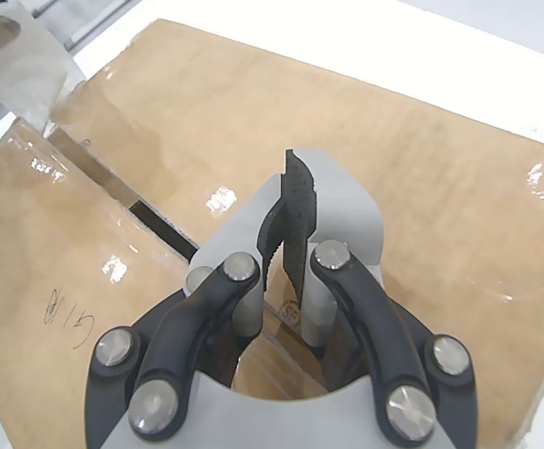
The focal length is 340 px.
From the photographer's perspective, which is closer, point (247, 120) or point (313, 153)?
point (313, 153)

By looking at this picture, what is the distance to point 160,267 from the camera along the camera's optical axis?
0.16 metres

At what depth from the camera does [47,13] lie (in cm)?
199.7

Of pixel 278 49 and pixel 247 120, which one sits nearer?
pixel 247 120

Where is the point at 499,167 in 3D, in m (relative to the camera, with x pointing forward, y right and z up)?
(0.129, 0.090, 0.022)

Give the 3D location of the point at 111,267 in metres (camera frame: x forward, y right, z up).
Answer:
(0.171, -0.079, -0.021)

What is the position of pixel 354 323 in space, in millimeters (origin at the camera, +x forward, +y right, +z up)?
(77, 17, -22)

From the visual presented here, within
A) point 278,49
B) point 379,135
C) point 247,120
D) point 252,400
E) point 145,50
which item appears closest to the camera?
point 252,400

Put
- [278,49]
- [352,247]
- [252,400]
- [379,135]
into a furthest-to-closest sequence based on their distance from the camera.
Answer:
[278,49]
[379,135]
[352,247]
[252,400]

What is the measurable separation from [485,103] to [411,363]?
332 millimetres

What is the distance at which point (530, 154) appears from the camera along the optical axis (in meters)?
0.13

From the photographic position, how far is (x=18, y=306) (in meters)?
0.19

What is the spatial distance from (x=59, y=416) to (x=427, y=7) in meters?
1.47

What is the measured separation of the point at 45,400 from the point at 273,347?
4.42 inches

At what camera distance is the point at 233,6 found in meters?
0.50

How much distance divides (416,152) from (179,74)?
6.37 inches

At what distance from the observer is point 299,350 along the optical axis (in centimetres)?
12.8

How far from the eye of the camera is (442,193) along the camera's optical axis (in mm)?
132

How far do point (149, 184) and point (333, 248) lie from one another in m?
0.13

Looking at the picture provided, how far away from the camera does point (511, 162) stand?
128 mm

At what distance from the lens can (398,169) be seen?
14.3cm

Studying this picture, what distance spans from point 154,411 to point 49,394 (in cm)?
13.8
